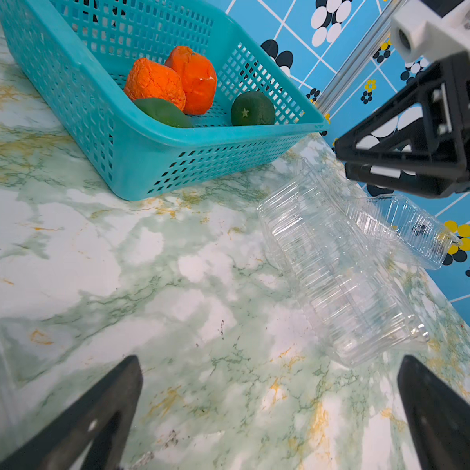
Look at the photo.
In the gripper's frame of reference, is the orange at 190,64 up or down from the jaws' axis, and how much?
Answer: 4.1in up.
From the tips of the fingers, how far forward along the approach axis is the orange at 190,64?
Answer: Approximately 13.1in.
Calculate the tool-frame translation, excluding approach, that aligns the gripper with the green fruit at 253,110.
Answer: 0.7in left, 1.8in up.
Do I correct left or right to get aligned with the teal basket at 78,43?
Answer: Left.
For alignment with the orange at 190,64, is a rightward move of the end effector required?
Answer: No.
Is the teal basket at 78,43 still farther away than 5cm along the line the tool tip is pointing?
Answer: Yes.
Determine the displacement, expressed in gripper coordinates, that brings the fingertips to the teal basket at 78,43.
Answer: 4.5in left, 4.2in up, 5.0in forward.
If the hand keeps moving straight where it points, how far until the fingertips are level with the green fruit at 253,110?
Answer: Approximately 14.7in.
